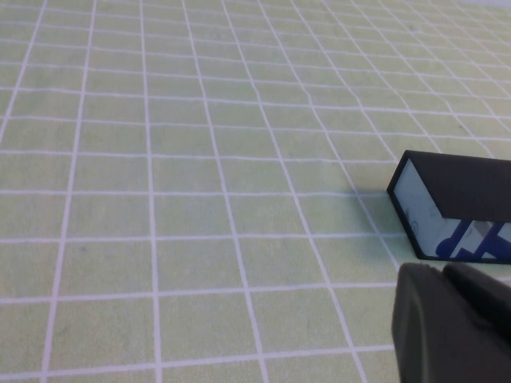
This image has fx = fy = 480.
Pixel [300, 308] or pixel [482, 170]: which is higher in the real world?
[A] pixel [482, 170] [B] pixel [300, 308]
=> [A]
